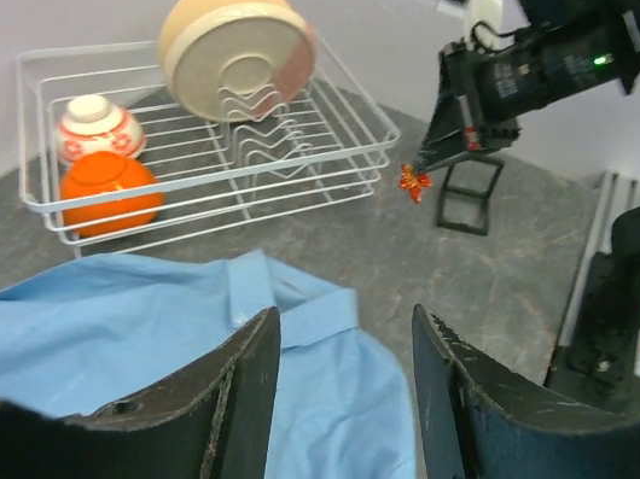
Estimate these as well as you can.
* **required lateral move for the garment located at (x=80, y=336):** Left.
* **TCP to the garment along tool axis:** 149 millimetres.
